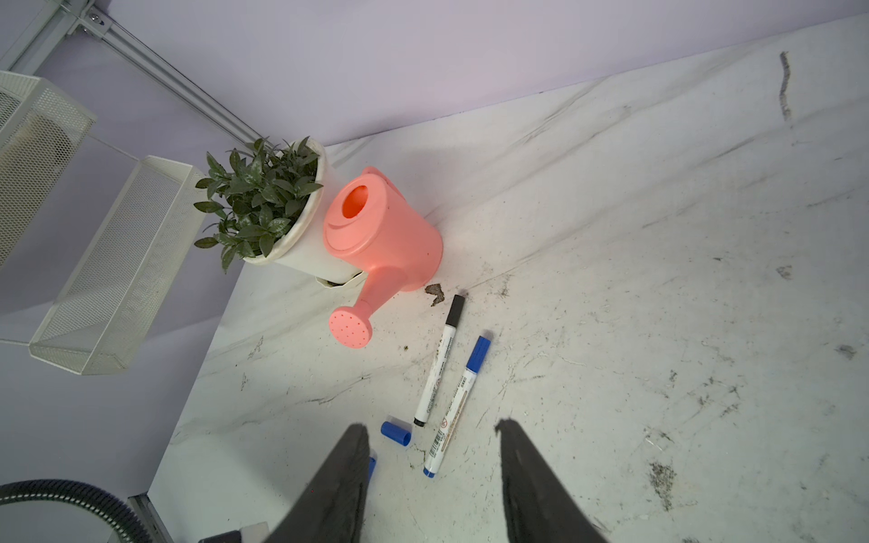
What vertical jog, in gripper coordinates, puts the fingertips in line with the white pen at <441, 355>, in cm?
down: 14.8 cm

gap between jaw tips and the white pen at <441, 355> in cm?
24.5 cm

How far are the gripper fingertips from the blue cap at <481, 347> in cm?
23.0 cm

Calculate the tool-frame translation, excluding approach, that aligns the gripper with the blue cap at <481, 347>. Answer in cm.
right: 5.6 cm and down: 12.8 cm

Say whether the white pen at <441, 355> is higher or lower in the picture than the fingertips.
higher

